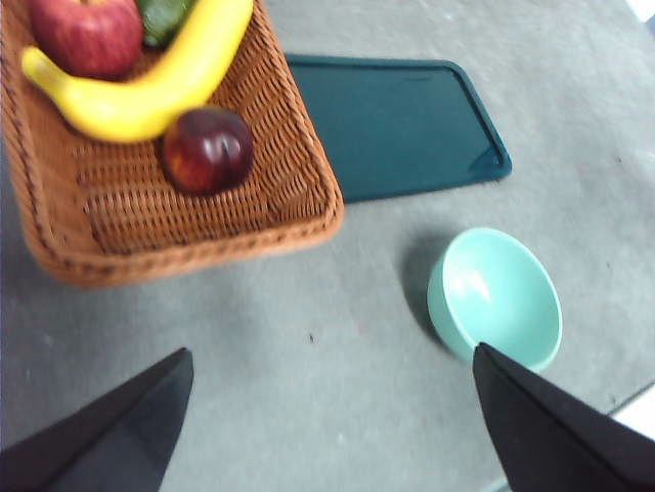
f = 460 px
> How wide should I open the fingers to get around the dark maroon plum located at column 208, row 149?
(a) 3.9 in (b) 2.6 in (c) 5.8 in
(b) 2.6 in
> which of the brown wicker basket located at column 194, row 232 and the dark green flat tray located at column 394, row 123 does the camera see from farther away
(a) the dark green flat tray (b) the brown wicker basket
(a) the dark green flat tray
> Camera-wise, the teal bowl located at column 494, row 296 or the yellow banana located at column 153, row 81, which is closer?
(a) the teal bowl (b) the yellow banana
(b) the yellow banana
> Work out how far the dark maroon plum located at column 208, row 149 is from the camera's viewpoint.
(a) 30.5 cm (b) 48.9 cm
(a) 30.5 cm
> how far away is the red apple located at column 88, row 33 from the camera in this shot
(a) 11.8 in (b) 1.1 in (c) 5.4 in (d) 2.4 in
(a) 11.8 in
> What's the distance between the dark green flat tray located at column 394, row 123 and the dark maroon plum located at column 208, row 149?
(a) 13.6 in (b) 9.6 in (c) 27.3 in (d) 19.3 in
(b) 9.6 in
